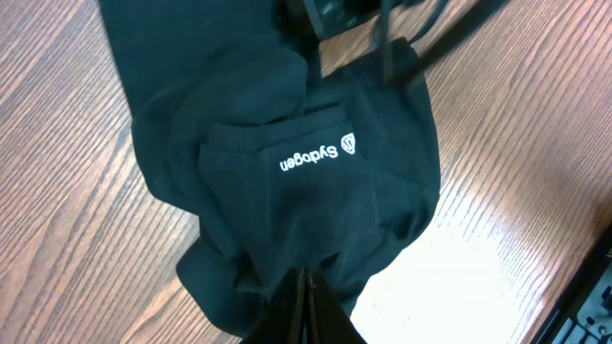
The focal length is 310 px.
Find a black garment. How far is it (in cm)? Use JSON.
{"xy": [323, 213], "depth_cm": 26.4}
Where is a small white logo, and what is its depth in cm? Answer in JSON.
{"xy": [347, 148], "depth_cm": 27.5}
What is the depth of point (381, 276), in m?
0.328
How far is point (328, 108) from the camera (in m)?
0.279
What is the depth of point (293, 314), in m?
0.066
